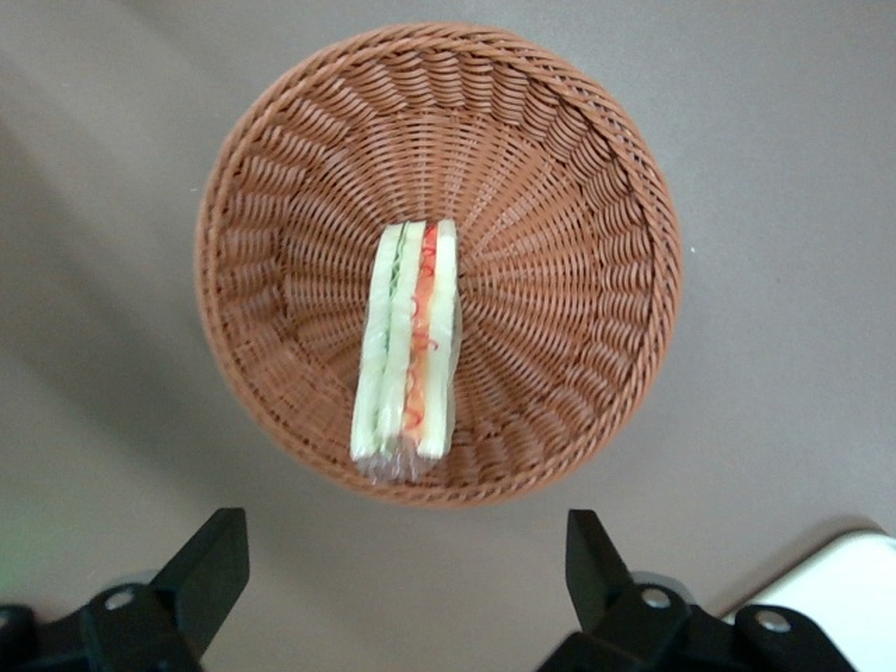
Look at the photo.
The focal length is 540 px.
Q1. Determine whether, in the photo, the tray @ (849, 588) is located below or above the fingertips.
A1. The tray @ (849, 588) appears below the fingertips in the photo.

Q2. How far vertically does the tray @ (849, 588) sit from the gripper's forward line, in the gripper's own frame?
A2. 7 inches down.

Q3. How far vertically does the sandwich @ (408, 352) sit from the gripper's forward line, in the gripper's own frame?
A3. 1 inch up.

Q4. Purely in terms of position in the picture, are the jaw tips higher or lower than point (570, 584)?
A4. In the picture, the jaw tips appear higher than point (570, 584).

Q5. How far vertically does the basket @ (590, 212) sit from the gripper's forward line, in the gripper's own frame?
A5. 4 inches up.

